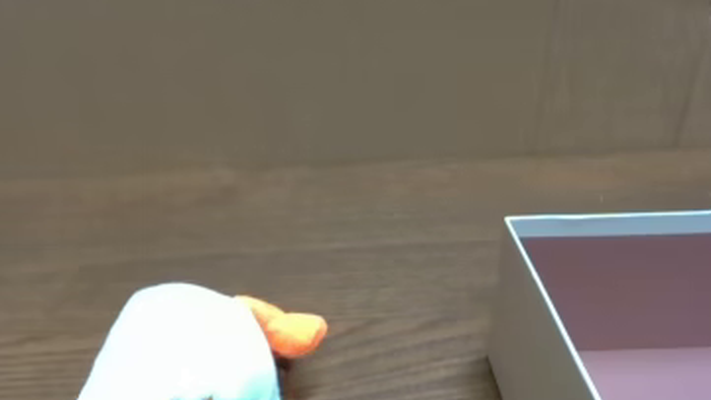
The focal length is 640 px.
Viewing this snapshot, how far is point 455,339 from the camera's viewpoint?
1.266 feet

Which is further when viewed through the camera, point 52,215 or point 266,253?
point 52,215

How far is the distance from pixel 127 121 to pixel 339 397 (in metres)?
0.36

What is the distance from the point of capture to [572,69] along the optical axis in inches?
23.79

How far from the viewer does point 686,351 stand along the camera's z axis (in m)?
0.37

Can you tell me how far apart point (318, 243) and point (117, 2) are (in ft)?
0.87

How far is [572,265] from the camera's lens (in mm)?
340

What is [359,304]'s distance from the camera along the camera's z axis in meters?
0.42

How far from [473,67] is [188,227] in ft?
0.95

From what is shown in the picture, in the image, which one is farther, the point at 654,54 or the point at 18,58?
the point at 654,54

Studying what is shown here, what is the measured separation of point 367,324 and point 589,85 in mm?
352

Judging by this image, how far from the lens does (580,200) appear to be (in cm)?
55.1

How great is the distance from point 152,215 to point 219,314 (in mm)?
261

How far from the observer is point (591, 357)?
36.6 cm

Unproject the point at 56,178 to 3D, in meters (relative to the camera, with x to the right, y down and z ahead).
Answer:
(-0.282, -0.020, 0.595)

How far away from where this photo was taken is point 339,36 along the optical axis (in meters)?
0.57

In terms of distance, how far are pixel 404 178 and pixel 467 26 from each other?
14.3 cm

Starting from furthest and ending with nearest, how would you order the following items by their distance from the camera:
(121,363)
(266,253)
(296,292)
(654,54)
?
1. (654,54)
2. (266,253)
3. (296,292)
4. (121,363)

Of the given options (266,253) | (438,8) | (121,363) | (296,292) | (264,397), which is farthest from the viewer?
(438,8)

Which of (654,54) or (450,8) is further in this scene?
(654,54)

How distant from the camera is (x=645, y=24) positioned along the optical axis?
592mm

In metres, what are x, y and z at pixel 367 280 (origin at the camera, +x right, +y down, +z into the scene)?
(0.008, 0.057, 0.444)

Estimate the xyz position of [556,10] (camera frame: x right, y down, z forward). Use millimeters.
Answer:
(175, -164, 578)
